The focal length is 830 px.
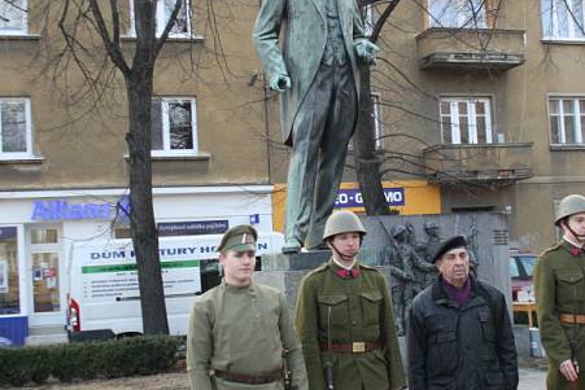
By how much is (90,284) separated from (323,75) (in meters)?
12.2

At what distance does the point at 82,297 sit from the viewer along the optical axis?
57.0 feet

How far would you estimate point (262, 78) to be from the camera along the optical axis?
22.9 meters

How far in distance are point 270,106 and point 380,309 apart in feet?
64.7

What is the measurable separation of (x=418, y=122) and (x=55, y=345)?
47.9ft

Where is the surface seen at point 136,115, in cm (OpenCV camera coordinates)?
(-279, -142, 1534)

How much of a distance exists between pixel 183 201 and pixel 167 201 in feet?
1.38

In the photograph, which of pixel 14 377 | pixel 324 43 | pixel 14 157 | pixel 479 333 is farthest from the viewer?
pixel 14 157

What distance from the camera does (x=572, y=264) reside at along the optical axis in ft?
16.3

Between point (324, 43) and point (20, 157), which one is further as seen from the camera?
point (20, 157)

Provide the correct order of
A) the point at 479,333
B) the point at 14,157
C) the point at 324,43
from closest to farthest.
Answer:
the point at 479,333 → the point at 324,43 → the point at 14,157

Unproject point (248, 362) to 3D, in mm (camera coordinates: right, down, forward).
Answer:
(-221, 845, 4217)

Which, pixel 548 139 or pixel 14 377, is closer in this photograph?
pixel 14 377

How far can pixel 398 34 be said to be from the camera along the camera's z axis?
2533 cm

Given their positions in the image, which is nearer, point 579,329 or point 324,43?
point 579,329

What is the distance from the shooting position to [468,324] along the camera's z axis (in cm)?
464

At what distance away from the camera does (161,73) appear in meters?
23.2

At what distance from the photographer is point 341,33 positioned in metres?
6.47

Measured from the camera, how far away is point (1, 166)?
22416 mm

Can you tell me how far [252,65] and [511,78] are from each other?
837 centimetres

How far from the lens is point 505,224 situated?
10458 millimetres

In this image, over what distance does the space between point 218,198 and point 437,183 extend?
6.72m

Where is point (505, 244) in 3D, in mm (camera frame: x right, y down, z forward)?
(2740, 634, 10574)
